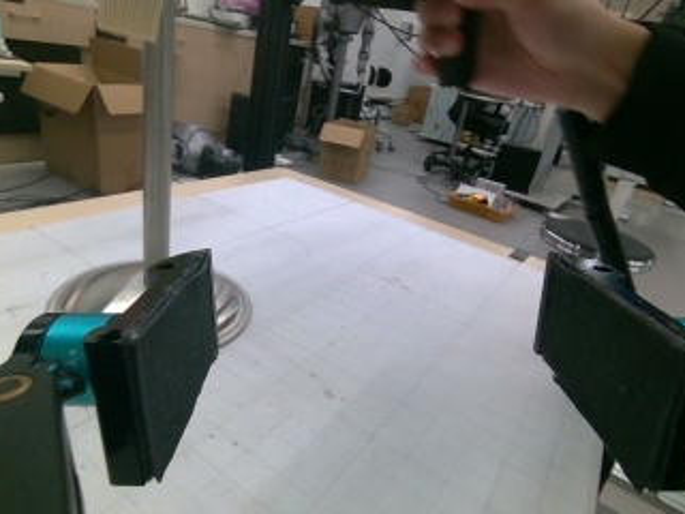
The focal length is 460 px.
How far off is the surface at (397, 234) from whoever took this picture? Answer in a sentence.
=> Relative to the camera, the surface at (397, 234) sits at a depth of 2.0 feet.
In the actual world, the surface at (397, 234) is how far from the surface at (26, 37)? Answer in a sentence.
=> Taking depth into account, the surface at (397, 234) and the surface at (26, 37) are 7.8 feet apart.
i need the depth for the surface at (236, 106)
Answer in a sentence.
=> The camera is separated from the surface at (236, 106) by 10.2 feet.
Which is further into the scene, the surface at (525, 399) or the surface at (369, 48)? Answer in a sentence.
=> Between the surface at (369, 48) and the surface at (525, 399), the one that lies farther from the camera is the surface at (369, 48).
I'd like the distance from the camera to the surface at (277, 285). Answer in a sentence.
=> In camera coordinates, the surface at (277, 285) has a depth of 1.4 feet.
